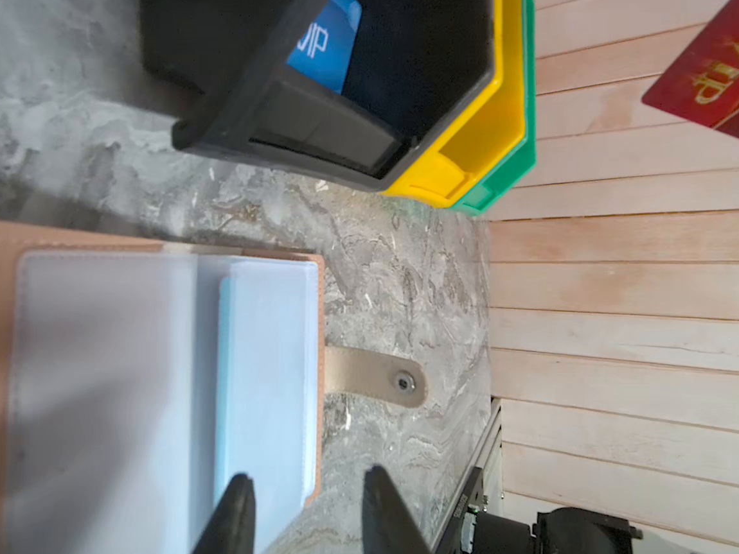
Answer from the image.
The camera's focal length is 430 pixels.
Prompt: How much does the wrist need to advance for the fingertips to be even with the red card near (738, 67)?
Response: Something like 12.6 centimetres.

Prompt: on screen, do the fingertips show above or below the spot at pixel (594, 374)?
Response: In the photo, the fingertips are below the spot at pixel (594, 374).

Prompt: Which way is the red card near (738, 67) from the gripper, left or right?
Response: Right, no doubt.

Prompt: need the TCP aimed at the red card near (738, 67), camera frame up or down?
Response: The answer is up.

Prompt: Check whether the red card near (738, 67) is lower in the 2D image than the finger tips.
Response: No.

